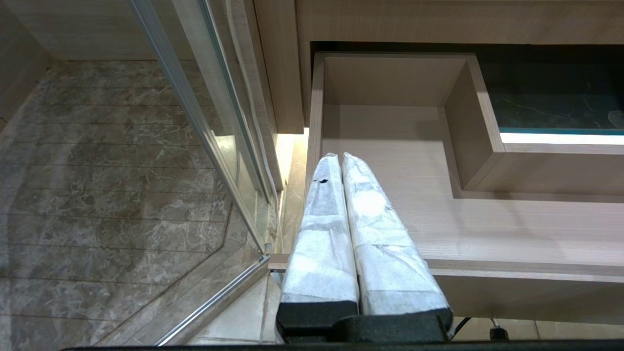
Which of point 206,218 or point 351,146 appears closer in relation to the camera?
point 351,146

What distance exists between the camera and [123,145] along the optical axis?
90.3 cm

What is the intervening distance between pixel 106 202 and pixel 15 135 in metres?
0.419

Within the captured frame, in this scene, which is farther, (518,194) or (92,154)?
(92,154)

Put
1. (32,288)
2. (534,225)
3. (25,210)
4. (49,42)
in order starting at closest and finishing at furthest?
(534,225)
(32,288)
(25,210)
(49,42)

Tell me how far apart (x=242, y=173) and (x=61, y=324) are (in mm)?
517

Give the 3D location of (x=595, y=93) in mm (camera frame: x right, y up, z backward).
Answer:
(626, 181, -702)

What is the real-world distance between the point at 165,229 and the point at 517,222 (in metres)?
0.726

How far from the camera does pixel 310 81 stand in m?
0.576

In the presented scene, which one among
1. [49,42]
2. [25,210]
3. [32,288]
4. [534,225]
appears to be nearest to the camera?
[534,225]

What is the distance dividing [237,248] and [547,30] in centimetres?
69.4

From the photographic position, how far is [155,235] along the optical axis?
74.8 centimetres

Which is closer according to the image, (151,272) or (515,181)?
(515,181)

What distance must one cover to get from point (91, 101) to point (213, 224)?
61.8 centimetres

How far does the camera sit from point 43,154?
2.928 feet

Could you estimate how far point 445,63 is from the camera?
1.799 ft

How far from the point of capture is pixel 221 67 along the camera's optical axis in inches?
16.31

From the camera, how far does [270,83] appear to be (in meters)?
0.577

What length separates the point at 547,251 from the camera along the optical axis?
1.597ft

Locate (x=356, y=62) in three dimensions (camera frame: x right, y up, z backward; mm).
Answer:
(78, 196, -560)

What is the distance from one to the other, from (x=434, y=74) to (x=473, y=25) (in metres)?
0.108

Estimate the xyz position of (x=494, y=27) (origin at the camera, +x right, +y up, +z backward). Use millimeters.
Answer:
(271, 218, -473)

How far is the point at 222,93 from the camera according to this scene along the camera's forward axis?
42.7 centimetres
